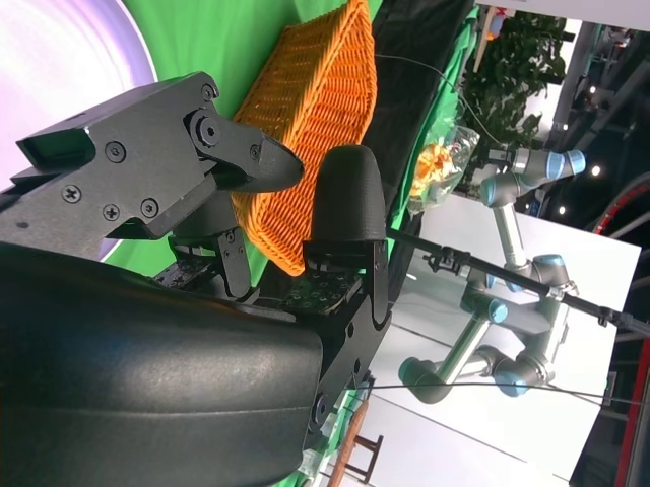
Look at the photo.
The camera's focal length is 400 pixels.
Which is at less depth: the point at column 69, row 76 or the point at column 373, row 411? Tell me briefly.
The point at column 69, row 76, I think.
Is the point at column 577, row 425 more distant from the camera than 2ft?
Yes
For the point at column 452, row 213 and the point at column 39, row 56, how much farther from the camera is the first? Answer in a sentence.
The gap is 5.8ft.
